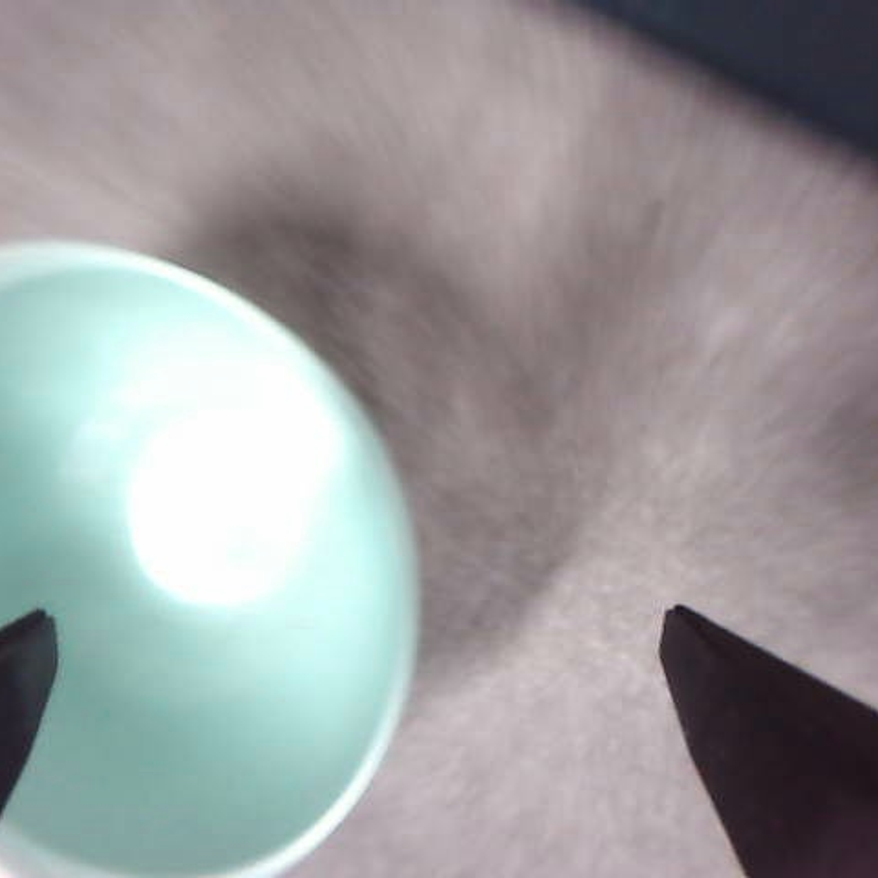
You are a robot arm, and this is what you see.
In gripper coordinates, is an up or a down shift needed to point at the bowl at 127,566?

down

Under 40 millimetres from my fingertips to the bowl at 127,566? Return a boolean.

false

